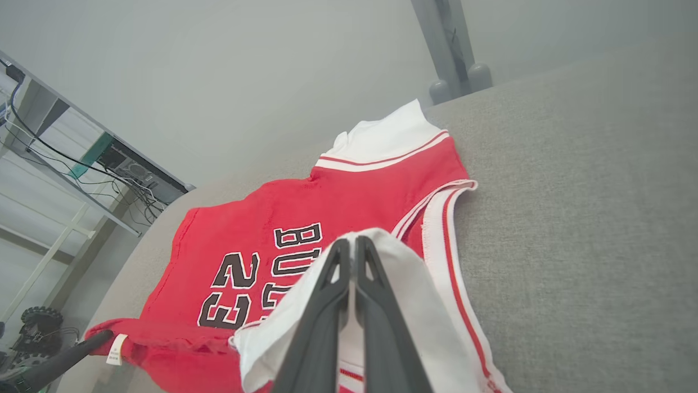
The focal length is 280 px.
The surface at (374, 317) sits 0.068 m from the camera.
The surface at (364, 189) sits 0.275 m from the camera.
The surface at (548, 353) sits 0.131 m from the camera.
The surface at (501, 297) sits 0.158 m from the camera.
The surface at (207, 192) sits 0.555 m from the camera.
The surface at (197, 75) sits 0.684 m from the camera.
